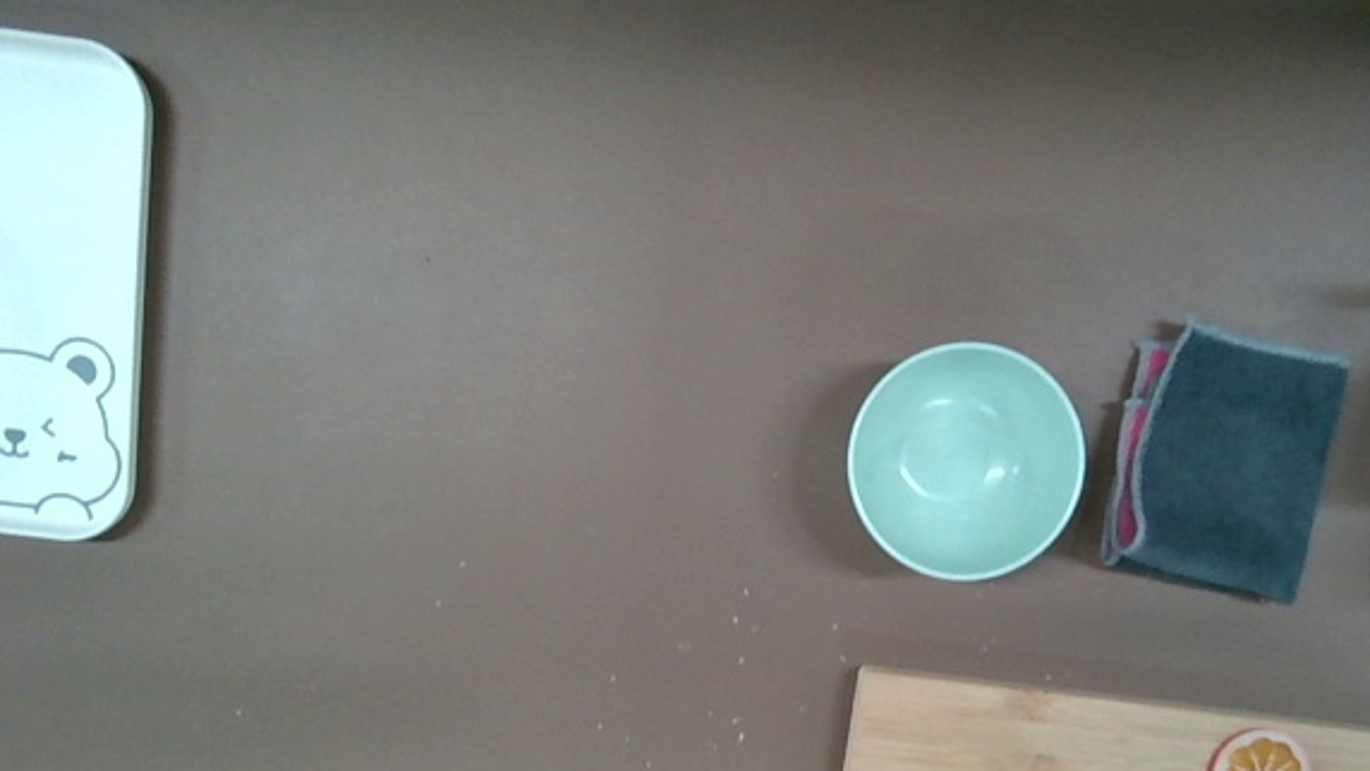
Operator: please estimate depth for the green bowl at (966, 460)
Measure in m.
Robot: 0.505 m
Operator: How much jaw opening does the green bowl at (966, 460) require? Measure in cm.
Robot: 12.0 cm
